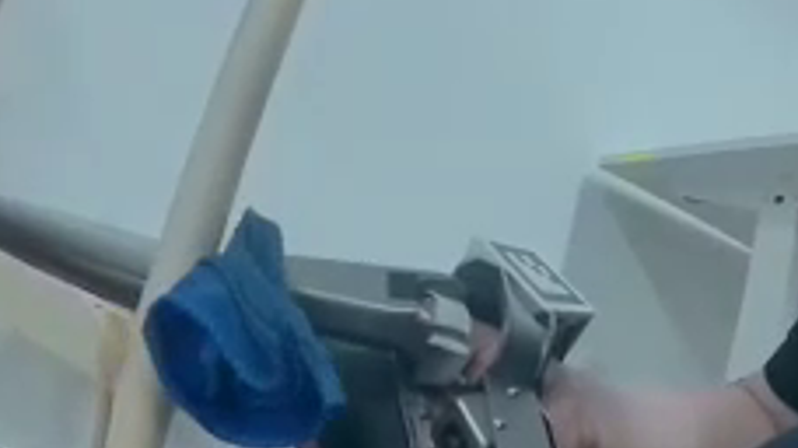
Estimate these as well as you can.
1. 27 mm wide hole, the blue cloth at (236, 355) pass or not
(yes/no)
no
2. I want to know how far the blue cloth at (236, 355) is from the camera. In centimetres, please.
20.0
